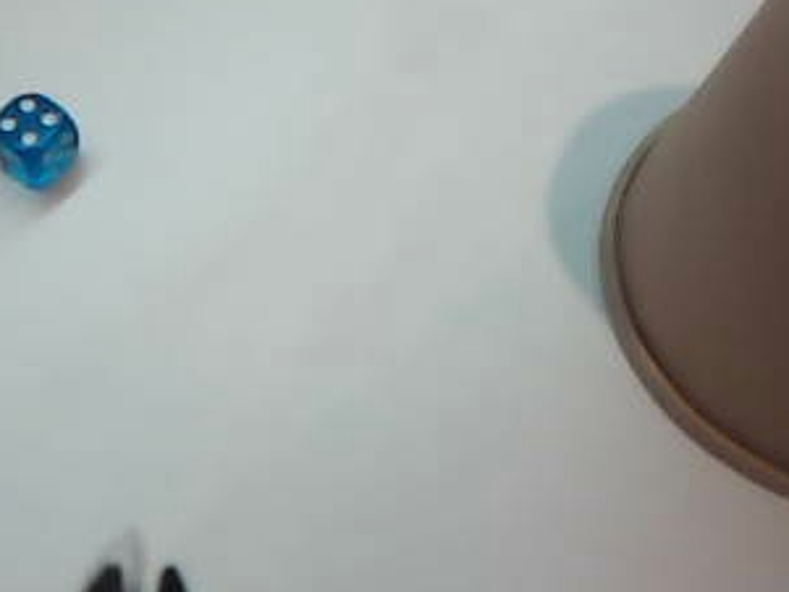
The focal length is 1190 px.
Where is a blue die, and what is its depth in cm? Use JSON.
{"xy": [32, 134], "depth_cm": 20.0}
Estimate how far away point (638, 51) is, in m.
0.223
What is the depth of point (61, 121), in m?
0.202
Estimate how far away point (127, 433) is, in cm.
18.4
